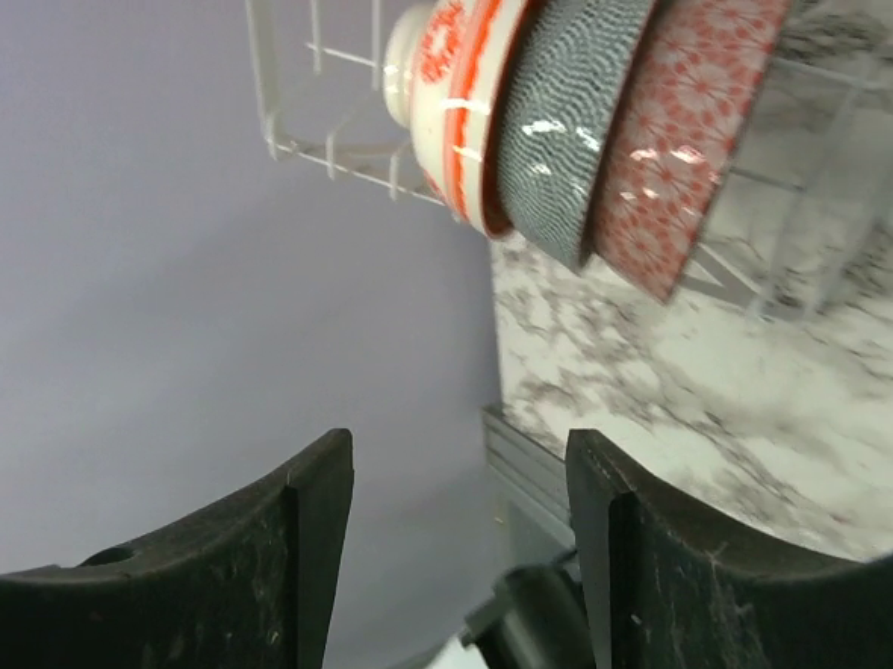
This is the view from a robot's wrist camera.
fingertip-to-grey-blue bowl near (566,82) lateral offset: right 33 mm
the grey-blue bowl distance along gripper axis: 100 mm
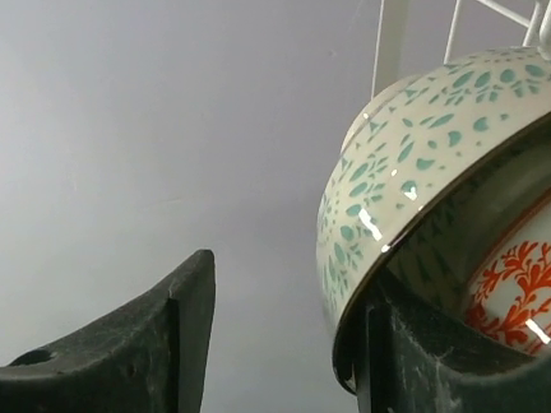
fingertip-to-leaf-patterned bowl near (449,126) lateral offset: right 38 mm
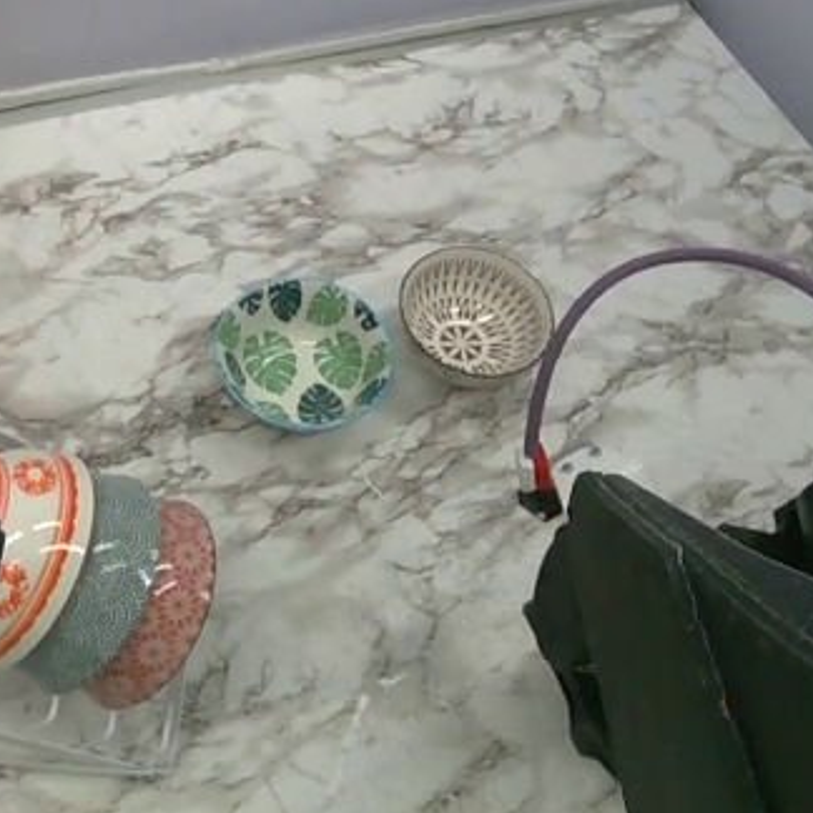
fingertip-to-grey-blue bowl near (106,608) lateral offset: left 98 mm
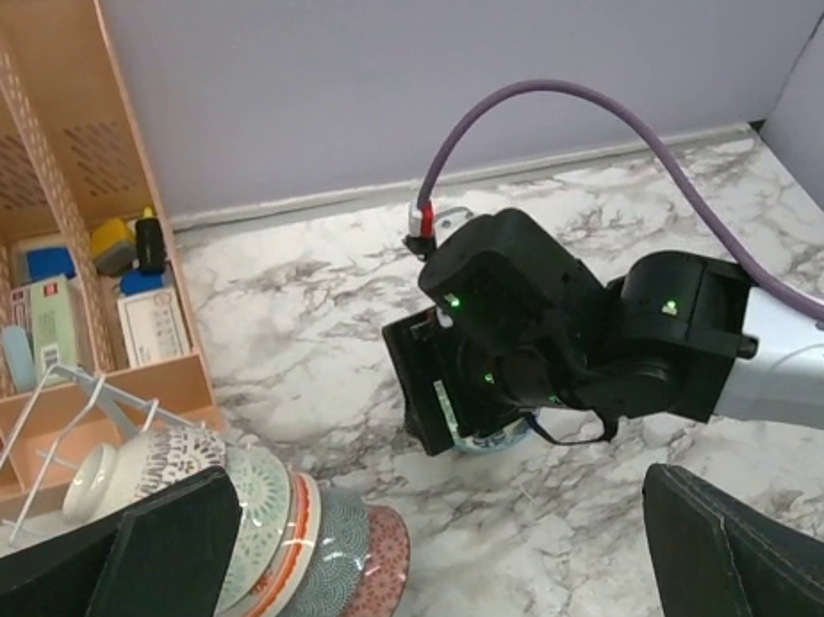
fingertip-to-grey-blue bowl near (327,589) lateral offset: left 87 mm
